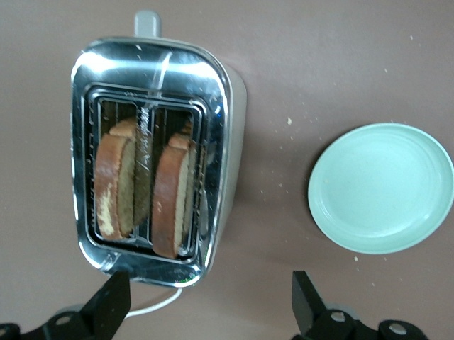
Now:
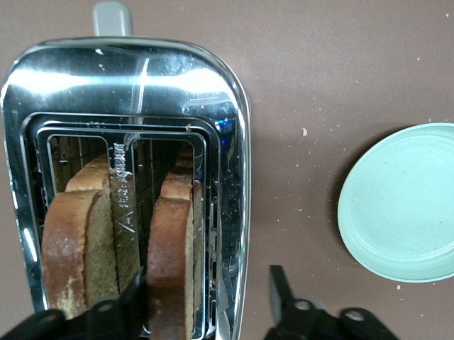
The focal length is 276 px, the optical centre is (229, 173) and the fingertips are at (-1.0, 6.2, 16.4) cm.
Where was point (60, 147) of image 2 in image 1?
[104, 109]
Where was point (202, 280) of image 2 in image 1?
[191, 211]
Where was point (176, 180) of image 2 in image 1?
[180, 137]
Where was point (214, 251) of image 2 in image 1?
[200, 189]
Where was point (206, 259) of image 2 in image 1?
[194, 196]
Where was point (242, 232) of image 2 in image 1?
[221, 178]
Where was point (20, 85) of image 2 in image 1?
[86, 64]
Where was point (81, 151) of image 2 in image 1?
[117, 113]
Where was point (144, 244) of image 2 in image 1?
[153, 180]
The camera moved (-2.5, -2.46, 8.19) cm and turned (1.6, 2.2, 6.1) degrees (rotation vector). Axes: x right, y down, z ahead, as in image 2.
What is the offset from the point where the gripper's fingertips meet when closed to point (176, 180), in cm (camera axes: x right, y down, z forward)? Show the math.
Same point in image 1: (180, 137)
Lens distortion: small
With the camera's turn undone = (180, 137) rotated by (-1.6, -2.2, -6.1) degrees = (166, 151)
Shift in y = 151 - 180 = -29 px
Pixels from centre = 151 - 173 = -22 px
Depth = (focal length · move down - pixels from centre · move ahead) / shift = (276 · (-2.46) - (-22) · 8.19) / (-29) = (-678.96 - (-180.18)) / (-29) = -498.78 / (-29) = 17.2 cm
Right of the camera = (x - centre x) · depth / focal length = (176 - 229) · 17.2 / 276 = -3.3 cm
Down from the camera = (y - centre y) · depth / focal length = (180 - 173) · 17.2 / 276 = 0.4 cm
From the fingertips = (right, down, depth) - fingertips = (-3.3, 0.4, 17.2) - (-1.0, 6.2, 16.4) = (-2.3, -5.8, 0.8) cm
Between the fingers? no
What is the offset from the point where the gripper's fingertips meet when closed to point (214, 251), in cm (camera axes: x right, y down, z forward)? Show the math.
Same point in image 1: (200, 189)
Lens distortion: small
With the camera's turn undone = (200, 189) rotated by (-1.6, -2.2, -6.1) degrees = (191, 200)
Shift in y = 200 - 251 = -51 px
Pixels from centre = 200 - 173 = 27 px
Depth = (focal length · move down - pixels from centre · move ahead) / shift = (276 · (-2.46) - 27 · 8.19) / (-51) = (-678.96 - 221.13) / (-51) = -900.09 / (-51) = 17.6 cm
Right of the camera = (x - centre x) · depth / focal length = (214 - 229) · 17.6 / 276 = -1.0 cm
Down from the camera = (y - centre y) · depth / focal length = (251 - 173) · 17.6 / 276 = 5.0 cm
From the fingertips = (right, down, depth) - fingertips = (-1.0, 5.0, 17.6) - (-1.0, 6.2, 16.4) = (0.0, -1.2, 1.2) cm
Between the fingers? maybe
